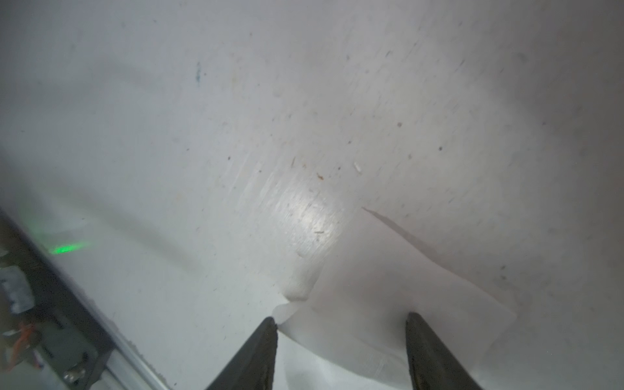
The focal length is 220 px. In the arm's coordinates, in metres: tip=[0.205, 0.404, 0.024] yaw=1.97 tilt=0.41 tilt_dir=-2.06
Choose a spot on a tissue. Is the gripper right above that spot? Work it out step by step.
Tissue: pixel (388, 304)
Spot straight below the gripper: (332, 314)
Offset right in the image ≈ 0.026 m
Offset up in the image ≈ 0.010 m
Image right, in the arm's axes = (cos(yaw), sin(yaw)) = (cos(1.97), sin(1.97)) = (-0.389, 0.921)
Image up, in the arm's axes = (-sin(yaw), cos(yaw)) = (-0.921, -0.389)
Move = offset right × image right + offset up × image up = 0.026 × (-0.389, 0.921) + 0.010 × (-0.921, -0.389) = (-0.019, 0.020) m
Target = tip + move = (0.205, 0.404) + (-0.019, 0.020) = (0.186, 0.424) m
Length of the move = √((-0.019)² + 0.020²) = 0.028 m
Lined up (within 0.02 m)? 0.028 ≥ 0.02, so no
